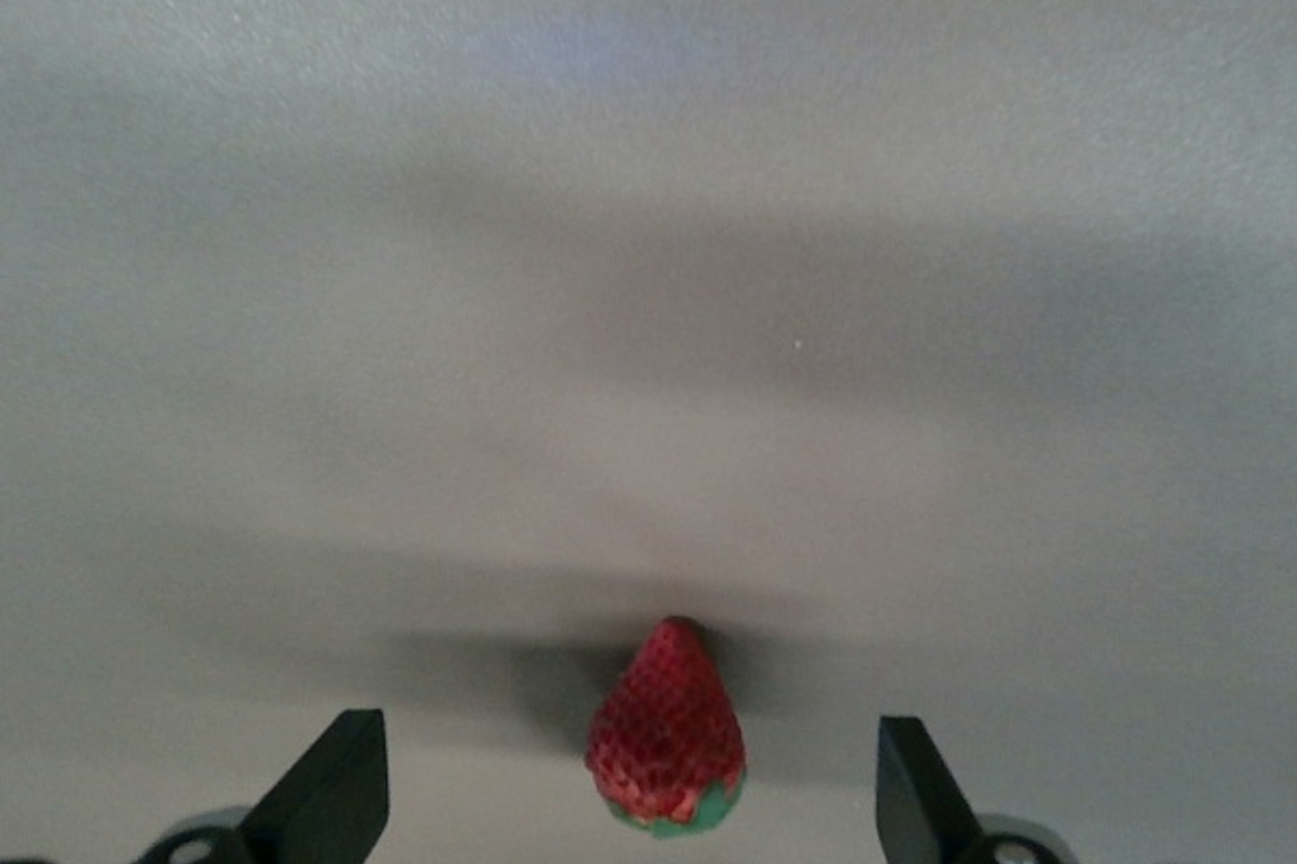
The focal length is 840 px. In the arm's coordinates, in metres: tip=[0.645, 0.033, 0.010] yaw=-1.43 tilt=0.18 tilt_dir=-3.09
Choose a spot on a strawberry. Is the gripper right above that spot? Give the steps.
Strawberry: at (666, 735)
Where the gripper would land: (640, 731)
Error right in the picture ~ 0.005 m
Error up in the picture ~ 0.005 m
Picture right, in the arm's axes = (cos(yaw), sin(yaw)) = (cos(-1.43), sin(-1.43)) = (0.140, -0.990)
Picture up, in the arm's axes = (-sin(yaw), cos(yaw)) = (0.990, 0.140)
Move = error right * picture right + error up * picture up = 0.005 * (0.140, -0.990) + 0.005 * (0.990, 0.140) = (0.006, -0.004) m
Goal = tip + move = (0.645, 0.033) + (0.006, -0.004) = (0.651, 0.029) m
Distance to move = sqrt(0.006**2 + (-0.004)**2) = 0.007 m
Lined up (within 0.02 m)? 0.007 < 0.02, so yes
